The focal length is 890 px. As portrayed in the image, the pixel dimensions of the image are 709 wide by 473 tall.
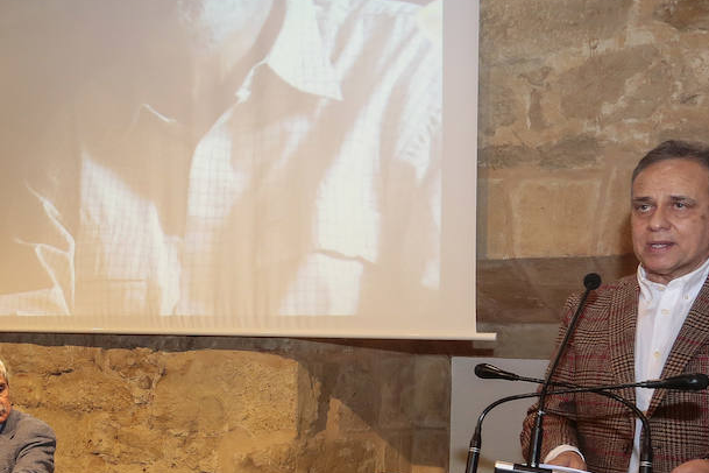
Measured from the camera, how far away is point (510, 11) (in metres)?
3.26

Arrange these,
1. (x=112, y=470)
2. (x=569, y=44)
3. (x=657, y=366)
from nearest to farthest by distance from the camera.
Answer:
(x=657, y=366) < (x=569, y=44) < (x=112, y=470)

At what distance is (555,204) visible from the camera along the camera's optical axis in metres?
3.15

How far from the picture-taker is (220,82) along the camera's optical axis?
3.68 meters

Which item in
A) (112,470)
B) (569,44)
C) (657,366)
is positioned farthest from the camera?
(112,470)

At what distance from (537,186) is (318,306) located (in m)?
0.87

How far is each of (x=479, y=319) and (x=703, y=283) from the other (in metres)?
2.00

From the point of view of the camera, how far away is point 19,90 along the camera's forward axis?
4.24 m

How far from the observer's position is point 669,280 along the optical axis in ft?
6.65

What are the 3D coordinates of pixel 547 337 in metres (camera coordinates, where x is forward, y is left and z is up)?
(4.27, -0.85, -0.47)

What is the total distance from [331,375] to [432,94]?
3.85ft

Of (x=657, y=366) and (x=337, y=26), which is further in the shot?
(x=337, y=26)

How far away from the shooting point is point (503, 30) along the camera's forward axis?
3263 mm

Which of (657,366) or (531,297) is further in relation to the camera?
(531,297)

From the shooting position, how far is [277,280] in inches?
137

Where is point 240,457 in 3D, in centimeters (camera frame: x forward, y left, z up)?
(345, 45, -87)

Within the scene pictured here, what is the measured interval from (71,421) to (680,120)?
2720mm

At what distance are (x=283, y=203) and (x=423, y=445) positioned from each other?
1.56 meters

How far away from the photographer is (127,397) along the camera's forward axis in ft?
12.4

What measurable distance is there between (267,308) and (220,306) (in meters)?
0.22

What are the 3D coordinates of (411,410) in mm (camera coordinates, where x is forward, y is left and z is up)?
(4276, -254, -823)

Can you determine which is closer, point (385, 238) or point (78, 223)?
point (385, 238)

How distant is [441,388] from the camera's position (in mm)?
4495
